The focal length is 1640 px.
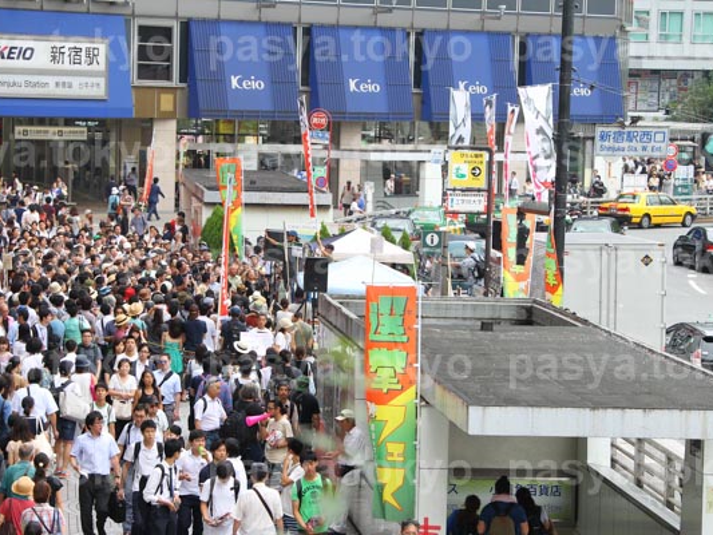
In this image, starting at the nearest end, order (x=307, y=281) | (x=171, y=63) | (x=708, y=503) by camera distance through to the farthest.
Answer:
(x=708, y=503) → (x=307, y=281) → (x=171, y=63)

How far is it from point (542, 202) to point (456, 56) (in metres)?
32.3

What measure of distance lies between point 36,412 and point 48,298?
6098 millimetres

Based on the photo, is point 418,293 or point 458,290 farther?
point 458,290

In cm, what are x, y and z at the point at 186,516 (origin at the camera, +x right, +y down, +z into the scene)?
(-146, 215, 1408)

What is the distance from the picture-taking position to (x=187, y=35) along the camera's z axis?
177 feet

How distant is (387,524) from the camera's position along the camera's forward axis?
14363mm

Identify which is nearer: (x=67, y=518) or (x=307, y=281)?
(x=67, y=518)

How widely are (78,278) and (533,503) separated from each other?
11.9m

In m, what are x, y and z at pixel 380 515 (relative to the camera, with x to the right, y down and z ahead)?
(0.20, 2.04, 13.46)

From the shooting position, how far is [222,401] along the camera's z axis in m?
16.6

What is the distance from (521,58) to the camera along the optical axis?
58.8 m

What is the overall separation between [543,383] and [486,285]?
17897 millimetres

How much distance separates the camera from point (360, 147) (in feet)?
188

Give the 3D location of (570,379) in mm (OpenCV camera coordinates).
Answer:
(1725, 900, 13206)

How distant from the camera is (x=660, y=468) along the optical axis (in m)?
16.5

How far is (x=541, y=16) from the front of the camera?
58633 mm

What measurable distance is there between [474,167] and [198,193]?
34.7 ft

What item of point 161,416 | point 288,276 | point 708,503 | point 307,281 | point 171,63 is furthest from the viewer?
point 171,63

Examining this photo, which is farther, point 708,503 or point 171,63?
point 171,63

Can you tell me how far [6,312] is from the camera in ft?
64.2

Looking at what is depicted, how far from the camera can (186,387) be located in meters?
19.5

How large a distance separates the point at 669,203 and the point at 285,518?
43070mm
